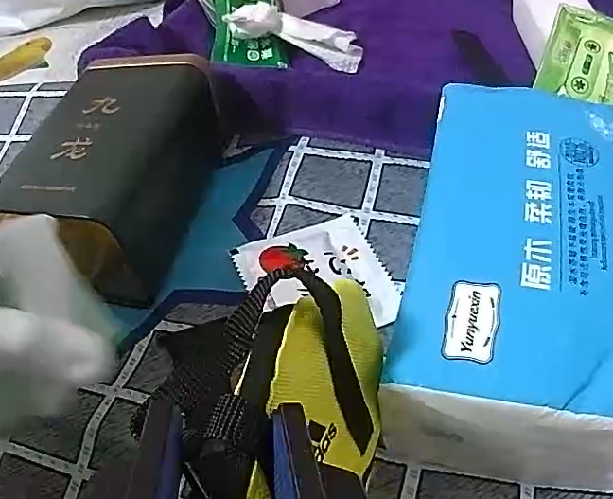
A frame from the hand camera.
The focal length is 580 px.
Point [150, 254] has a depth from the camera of 0.25 m.
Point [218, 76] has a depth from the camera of 0.30 m.
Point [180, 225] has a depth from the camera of 0.28 m.
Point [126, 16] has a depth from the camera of 0.49 m.
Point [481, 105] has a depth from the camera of 0.24 m.
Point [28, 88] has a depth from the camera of 0.39 m.
